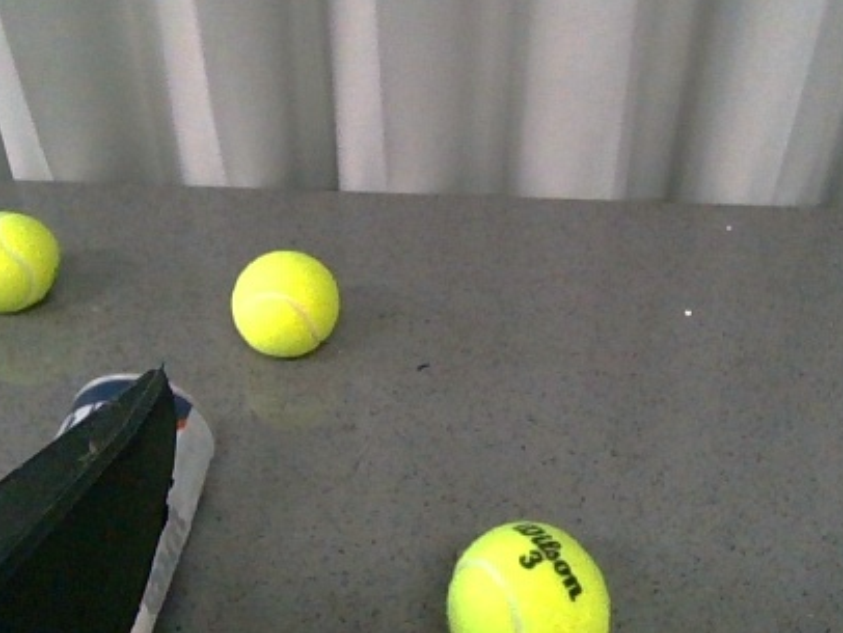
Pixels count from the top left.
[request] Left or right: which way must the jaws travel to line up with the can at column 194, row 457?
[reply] Left.
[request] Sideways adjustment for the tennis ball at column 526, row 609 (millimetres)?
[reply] 25 mm to the right.
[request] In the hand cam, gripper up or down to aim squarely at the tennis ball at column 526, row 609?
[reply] Down.
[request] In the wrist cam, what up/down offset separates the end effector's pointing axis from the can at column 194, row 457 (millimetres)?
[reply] 265 mm down.
